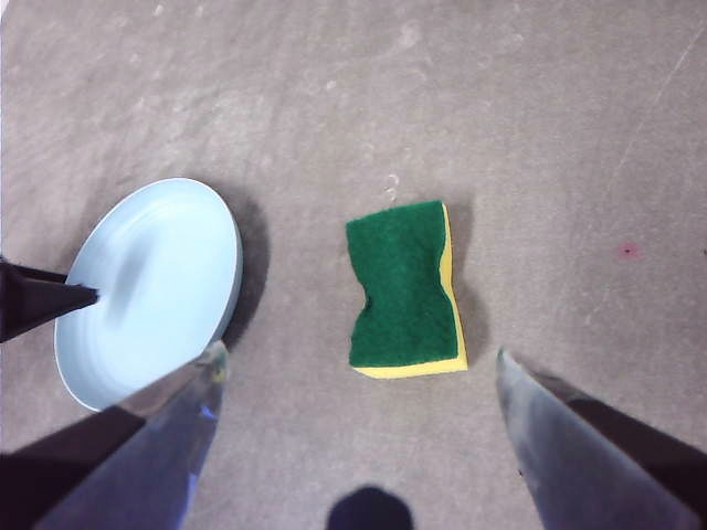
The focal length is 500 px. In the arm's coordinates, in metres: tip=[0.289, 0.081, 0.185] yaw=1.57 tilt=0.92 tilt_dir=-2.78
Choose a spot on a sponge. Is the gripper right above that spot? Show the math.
Sponge: at (405, 287)
Going straight down, the gripper lands at: (493, 443)
Gap right in the picture: about -0.034 m
Gap up in the picture: about 0.085 m
Picture right, in the arm's axes = (cos(yaw), sin(yaw)) = (cos(1.57), sin(1.57)) = (0.001, 1.000)
Picture up, in the arm's axes = (-sin(yaw), cos(yaw)) = (-1.000, 0.001)
Move = gap right * picture right + gap up * picture up = -0.034 * (0.001, 1.000) + 0.085 * (-1.000, 0.001) = (-0.085, -0.034) m
Target = tip + move = (0.289, 0.081) + (-0.085, -0.034) = (0.204, 0.047) m
Distance to move = sqrt((-0.085)^2 + (-0.034)^2) = 0.092 m
Lined up (within 0.02 m)? 0.092 >= 0.02, so no
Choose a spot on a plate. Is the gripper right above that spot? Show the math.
Plate: at (149, 292)
Going straight down, the gripper lands at: (493, 443)
Gap right in the picture: about -0.283 m
Gap up in the picture: about 0.138 m
Picture right, in the arm's axes = (cos(yaw), sin(yaw)) = (cos(1.57), sin(1.57)) = (0.001, 1.000)
Picture up, in the arm's axes = (-sin(yaw), cos(yaw)) = (-1.000, 0.001)
Move = gap right * picture right + gap up * picture up = -0.283 * (0.001, 1.000) + 0.138 * (-1.000, 0.001) = (-0.138, -0.283) m
Target = tip + move = (0.289, 0.081) + (-0.138, -0.283) = (0.151, -0.202) m
Distance to move = sqrt((-0.138)^2 + (-0.283)^2) = 0.315 m
Lined up (within 0.02 m)? 0.315 >= 0.02, so no
